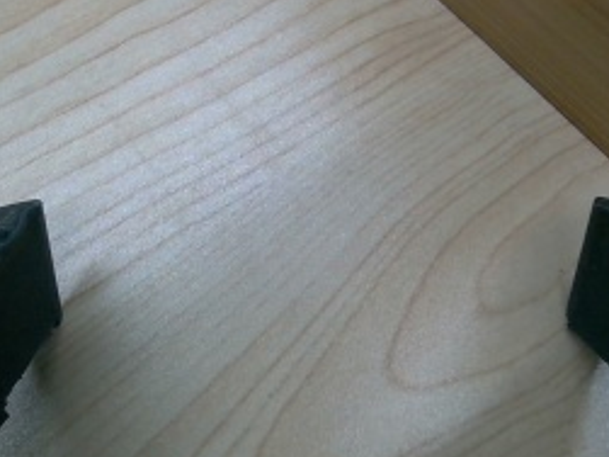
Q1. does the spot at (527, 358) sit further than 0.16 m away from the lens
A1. No.

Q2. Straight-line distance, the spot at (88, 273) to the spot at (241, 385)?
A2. 0.035 m.

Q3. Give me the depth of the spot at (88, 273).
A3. 0.096 m.

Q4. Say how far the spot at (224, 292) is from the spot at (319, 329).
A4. 0.018 m.

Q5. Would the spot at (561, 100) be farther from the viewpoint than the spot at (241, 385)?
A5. Yes.

